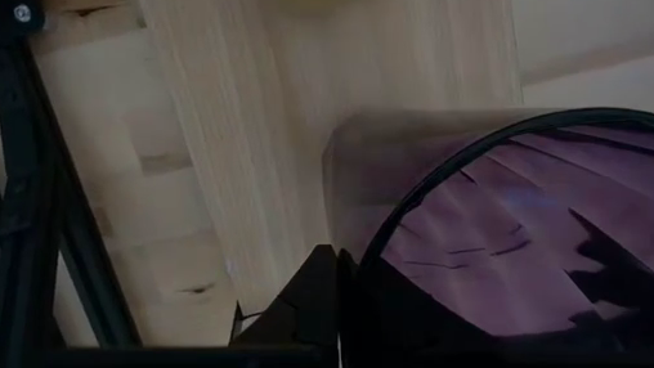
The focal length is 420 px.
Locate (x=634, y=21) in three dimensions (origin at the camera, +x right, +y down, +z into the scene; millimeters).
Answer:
(218, -116, 312)

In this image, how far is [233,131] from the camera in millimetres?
265

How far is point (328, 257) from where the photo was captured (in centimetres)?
9.4

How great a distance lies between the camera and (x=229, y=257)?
288 millimetres

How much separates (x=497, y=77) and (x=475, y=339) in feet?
0.82

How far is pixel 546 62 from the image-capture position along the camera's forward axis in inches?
12.22

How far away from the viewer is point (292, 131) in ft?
0.89

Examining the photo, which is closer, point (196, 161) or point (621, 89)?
point (196, 161)

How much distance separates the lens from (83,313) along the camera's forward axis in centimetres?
31.4

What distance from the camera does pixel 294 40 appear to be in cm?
25.5

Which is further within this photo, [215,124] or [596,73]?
[596,73]

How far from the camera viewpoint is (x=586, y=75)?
12.51 inches

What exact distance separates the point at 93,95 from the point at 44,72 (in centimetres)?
3.3

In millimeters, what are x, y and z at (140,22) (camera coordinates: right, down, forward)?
(-122, -105, 266)

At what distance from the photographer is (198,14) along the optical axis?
245 mm

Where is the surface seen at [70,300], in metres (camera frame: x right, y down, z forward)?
(-0.201, 0.091, 0.310)

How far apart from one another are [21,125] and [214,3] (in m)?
0.14

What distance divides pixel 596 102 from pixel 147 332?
0.40m

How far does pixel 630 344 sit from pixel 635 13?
0.915 feet

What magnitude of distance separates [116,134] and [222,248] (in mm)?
109
